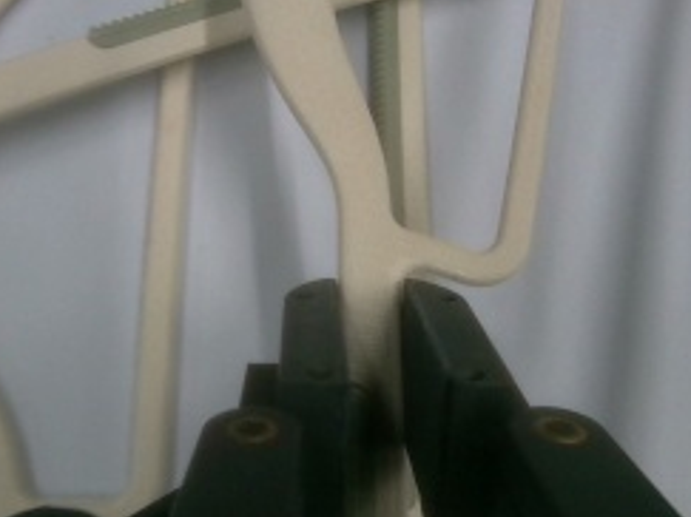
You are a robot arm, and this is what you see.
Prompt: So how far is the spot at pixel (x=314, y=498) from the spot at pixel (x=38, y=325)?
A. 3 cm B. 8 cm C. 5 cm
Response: B

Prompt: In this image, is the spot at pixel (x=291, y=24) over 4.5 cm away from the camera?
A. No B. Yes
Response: B

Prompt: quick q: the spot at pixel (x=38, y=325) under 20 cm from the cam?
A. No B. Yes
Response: B

